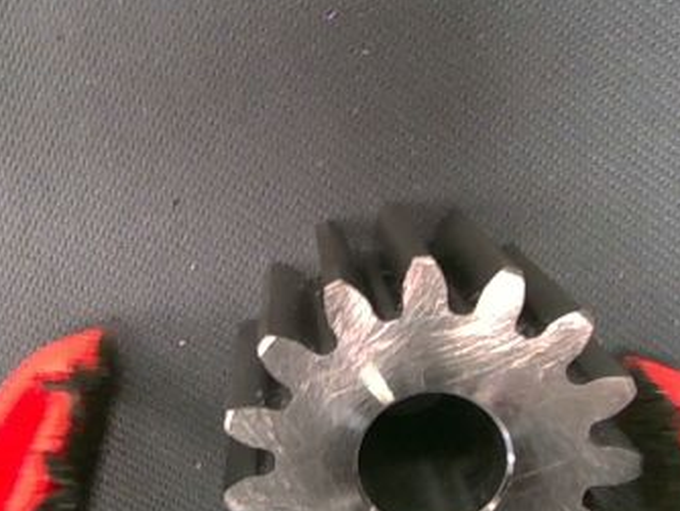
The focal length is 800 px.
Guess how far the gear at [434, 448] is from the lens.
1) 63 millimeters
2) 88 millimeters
2) 88 millimeters
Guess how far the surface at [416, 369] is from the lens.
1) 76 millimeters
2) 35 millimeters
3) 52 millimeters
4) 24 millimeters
1) 76 millimeters
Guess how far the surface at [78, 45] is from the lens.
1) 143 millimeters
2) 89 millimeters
2) 89 millimeters
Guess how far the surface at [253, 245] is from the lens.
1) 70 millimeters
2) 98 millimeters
2) 98 millimeters
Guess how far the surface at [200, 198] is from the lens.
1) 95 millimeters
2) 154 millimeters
1) 95 millimeters
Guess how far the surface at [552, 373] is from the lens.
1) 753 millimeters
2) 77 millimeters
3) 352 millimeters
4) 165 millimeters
2) 77 millimeters
